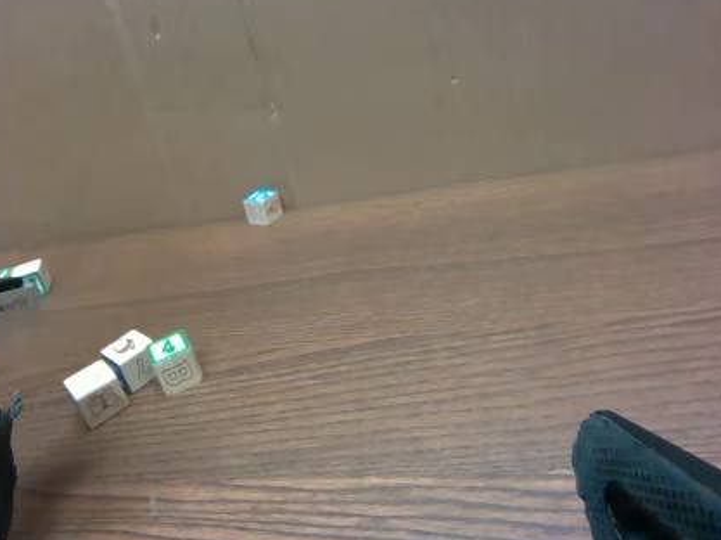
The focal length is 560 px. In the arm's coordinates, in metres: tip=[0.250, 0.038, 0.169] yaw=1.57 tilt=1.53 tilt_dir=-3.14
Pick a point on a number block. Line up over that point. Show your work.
Number block: at (172, 355)
Where the gripper would land: below the picture
Offset right in the picture: about -0.135 m
Offset up in the picture: about 0.244 m
Picture right, in the arm's axes = (cos(yaw), sin(yaw)) = (cos(1.57), sin(1.57)) = (0.001, 1.000)
Picture up, in the arm's axes = (-sin(yaw), cos(yaw)) = (-1.000, 0.001)
Move = offset right * picture right + offset up * picture up = -0.135 * (0.001, 1.000) + 0.244 * (-1.000, 0.001) = (-0.244, -0.135) m
New position = tip + move = (0.250, 0.038) + (-0.244, -0.135) = (0.006, -0.097) m
Length of the move = sqrt((-0.244)^2 + (-0.135)^2) = 0.279 m
Lined up before the move (within 0.02 m)? 0.279 >= 0.02, so no
